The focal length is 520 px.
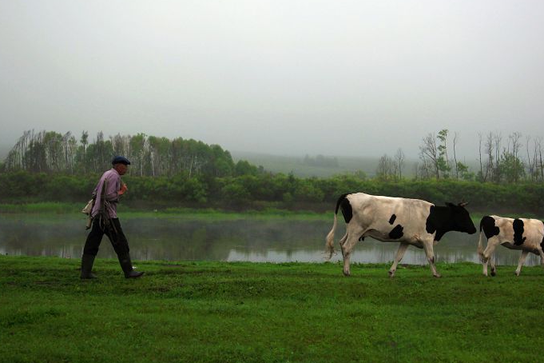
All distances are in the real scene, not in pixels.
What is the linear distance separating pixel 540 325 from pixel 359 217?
544 cm

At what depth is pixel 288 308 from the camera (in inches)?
344

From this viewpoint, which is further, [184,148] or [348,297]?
[184,148]

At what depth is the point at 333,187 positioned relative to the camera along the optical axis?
55.1 metres

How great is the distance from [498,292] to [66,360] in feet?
25.1

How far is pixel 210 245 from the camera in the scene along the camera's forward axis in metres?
27.3

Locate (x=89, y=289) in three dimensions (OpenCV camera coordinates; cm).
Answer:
(-334, 198, 993)

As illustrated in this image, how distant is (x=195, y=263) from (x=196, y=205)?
37131 mm

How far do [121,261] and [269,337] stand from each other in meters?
5.13

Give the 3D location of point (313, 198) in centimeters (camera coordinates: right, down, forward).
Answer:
(430, 175, 5378)

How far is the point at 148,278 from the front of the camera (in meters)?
11.3

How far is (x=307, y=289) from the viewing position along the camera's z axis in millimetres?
10206

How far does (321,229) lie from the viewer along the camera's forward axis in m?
37.3

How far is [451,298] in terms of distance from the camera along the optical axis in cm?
957

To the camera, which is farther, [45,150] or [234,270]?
[45,150]

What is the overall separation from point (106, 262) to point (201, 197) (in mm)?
37038

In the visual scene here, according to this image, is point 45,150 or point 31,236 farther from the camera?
point 45,150

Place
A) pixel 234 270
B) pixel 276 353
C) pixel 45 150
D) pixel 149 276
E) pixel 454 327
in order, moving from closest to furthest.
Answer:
pixel 276 353 → pixel 454 327 → pixel 149 276 → pixel 234 270 → pixel 45 150

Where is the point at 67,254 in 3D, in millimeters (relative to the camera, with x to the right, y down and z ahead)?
(-8473, 3012, 22355)

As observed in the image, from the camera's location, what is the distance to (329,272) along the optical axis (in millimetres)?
13911

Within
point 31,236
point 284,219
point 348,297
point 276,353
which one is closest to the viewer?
point 276,353

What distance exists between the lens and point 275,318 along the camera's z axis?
8020 millimetres

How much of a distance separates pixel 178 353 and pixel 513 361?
4029mm
